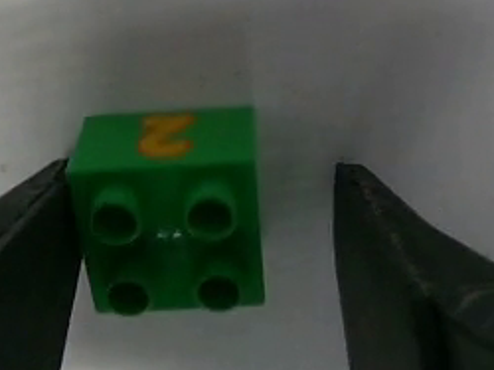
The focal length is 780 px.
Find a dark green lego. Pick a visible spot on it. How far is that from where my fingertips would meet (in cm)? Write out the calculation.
Where the fingertips would meet: at (205, 180), depth ≈ 14.9 cm
Dark green lego: at (163, 183), depth ≈ 12.7 cm
Forward = object depth - fingertip depth = 12.7 - 14.9 = -2.2 cm
Right of the fingertips ≈ -0.6 cm
Down from the fingertips ≈ -0.2 cm
Total distance = √(forward² + right² + down²) = √((-2.2)² + (-0.6)² + (-0.2)²) = 2.3 cm
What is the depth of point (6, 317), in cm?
10.1
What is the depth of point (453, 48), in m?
0.137
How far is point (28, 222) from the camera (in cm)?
11.2
